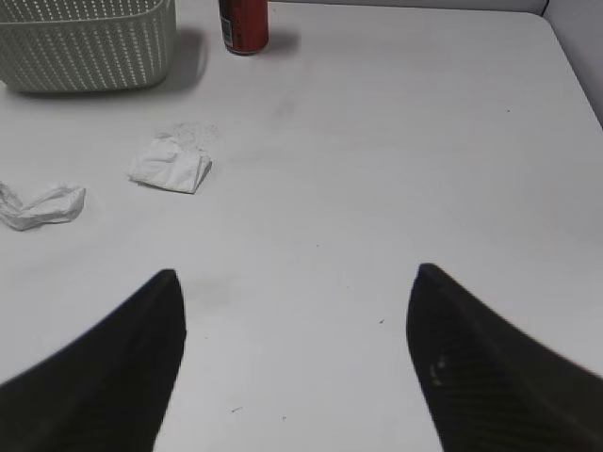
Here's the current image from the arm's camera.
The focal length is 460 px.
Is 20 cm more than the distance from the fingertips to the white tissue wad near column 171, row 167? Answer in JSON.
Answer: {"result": false}
